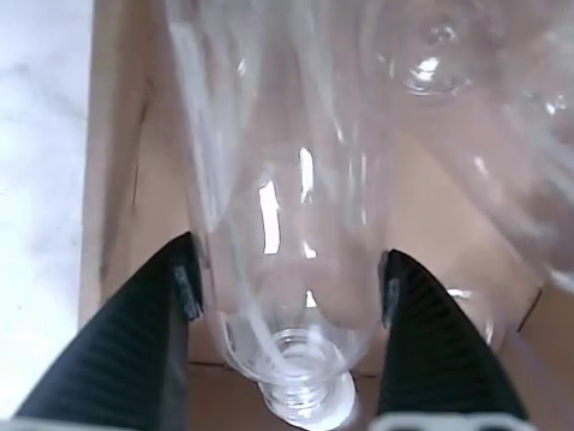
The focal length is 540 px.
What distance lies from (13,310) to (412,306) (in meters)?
0.135

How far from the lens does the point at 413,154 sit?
16.7 cm

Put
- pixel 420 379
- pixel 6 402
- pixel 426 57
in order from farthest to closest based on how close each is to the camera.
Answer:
pixel 6 402, pixel 426 57, pixel 420 379

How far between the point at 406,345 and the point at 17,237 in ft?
0.414

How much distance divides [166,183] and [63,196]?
3.1 cm

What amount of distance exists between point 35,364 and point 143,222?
0.226 feet

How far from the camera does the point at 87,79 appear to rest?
0.488 feet

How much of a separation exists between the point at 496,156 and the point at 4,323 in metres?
0.170

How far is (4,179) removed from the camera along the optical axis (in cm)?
16.0

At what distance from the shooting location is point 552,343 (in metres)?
0.197

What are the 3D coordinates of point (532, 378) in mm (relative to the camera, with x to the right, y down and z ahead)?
(89, 59, 198)

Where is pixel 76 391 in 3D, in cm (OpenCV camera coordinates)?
(-3.4, 2.8, 8.7)

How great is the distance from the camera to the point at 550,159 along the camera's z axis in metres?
0.173

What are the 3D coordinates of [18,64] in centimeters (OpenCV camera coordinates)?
(-7.2, -4.0, 14.5)

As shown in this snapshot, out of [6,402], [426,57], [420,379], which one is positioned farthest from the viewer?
[6,402]

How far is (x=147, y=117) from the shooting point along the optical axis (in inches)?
5.99

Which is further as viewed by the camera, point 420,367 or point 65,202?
point 65,202

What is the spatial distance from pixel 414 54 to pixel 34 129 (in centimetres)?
10.9

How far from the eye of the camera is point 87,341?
0.099m

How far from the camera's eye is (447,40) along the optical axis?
0.494ft

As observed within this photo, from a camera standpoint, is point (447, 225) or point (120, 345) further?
point (447, 225)

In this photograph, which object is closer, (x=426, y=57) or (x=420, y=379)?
(x=420, y=379)

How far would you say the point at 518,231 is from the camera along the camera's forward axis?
187 mm
